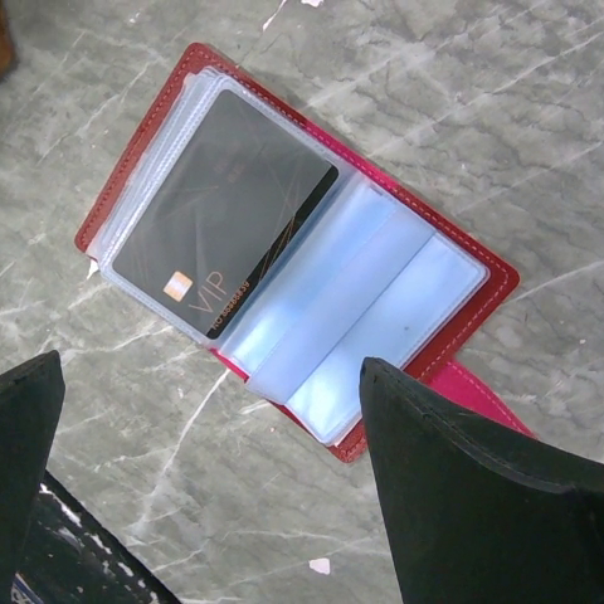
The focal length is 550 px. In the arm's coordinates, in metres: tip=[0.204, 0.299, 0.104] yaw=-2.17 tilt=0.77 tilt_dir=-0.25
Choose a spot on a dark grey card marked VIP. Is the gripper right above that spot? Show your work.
Dark grey card marked VIP: at (227, 214)
Going straight down, the gripper lands at: (277, 315)
Gap right in the picture ≈ -0.017 m
Gap up in the picture ≈ 0.041 m
Picture right, in the arm's axes = (cos(yaw), sin(yaw)) = (cos(-2.17), sin(-2.17)) = (-0.564, -0.826)
Picture up, in the arm's axes = (-sin(yaw), cos(yaw)) = (0.826, -0.564)
Move = gap right * picture right + gap up * picture up = -0.017 * (-0.564, -0.826) + 0.041 * (0.826, -0.564) = (0.043, -0.009) m
New position = tip + move = (0.204, 0.299) + (0.043, -0.009) = (0.247, 0.290) m
Length of the move = sqrt(0.043^2 + (-0.009)^2) = 0.044 m
Lined up (within 0.02 m)? 0.044 >= 0.02, so no
